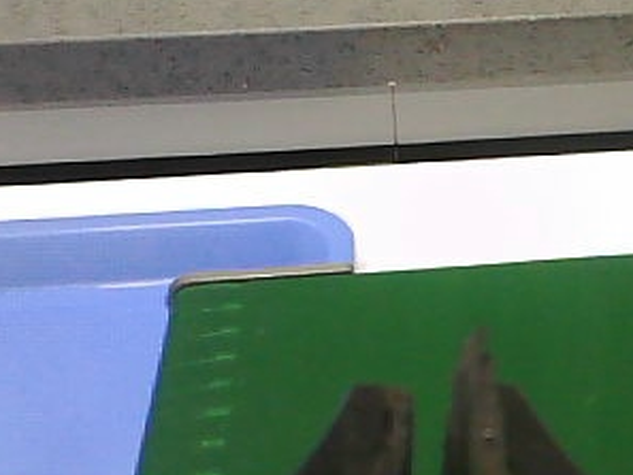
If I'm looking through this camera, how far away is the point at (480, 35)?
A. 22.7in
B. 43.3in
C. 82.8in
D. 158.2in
A
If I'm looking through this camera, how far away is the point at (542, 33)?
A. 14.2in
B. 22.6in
B
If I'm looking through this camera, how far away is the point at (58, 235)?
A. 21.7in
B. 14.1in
A
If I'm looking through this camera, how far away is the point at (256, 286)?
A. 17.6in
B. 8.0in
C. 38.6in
A
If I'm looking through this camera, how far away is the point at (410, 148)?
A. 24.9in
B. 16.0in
A
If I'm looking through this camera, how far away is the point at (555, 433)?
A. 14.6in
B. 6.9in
A
